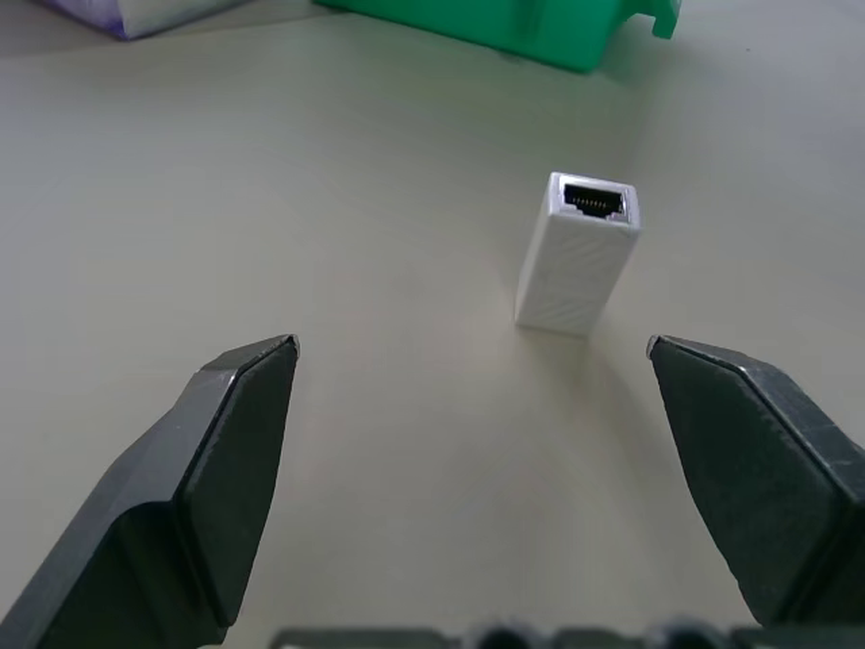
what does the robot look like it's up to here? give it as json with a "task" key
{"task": "reaching to grasp the small white block with a socket in its top"}

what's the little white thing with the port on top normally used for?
joining network cables

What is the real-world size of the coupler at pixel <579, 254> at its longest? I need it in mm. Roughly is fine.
39 mm

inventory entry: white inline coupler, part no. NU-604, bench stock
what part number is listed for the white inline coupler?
NU-604

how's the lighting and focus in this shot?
the light is soft and a bit dim, and the image is a little soft, with blur along the bottom edge.

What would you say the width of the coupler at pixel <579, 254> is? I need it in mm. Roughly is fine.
21 mm

